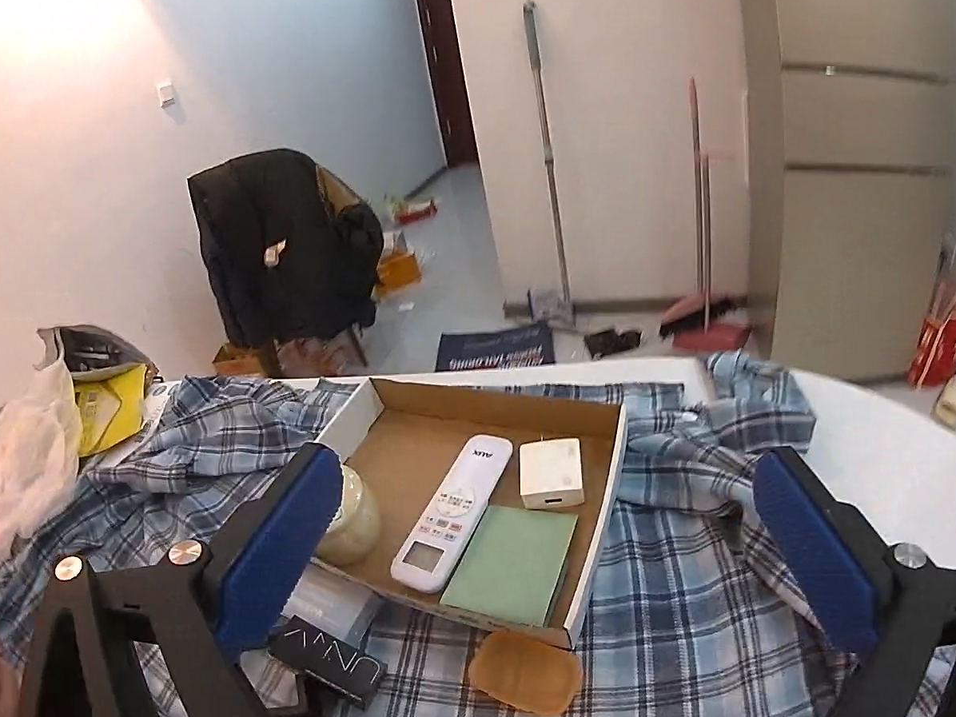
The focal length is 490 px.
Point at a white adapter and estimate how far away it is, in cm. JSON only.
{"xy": [552, 463], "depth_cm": 34.7}
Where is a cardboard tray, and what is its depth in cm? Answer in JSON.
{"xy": [401, 434], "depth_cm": 41.7}
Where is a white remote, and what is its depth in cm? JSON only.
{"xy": [432, 549], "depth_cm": 29.8}
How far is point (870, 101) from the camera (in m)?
0.916
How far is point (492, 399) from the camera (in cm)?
39.7
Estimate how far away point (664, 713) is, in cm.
19.5
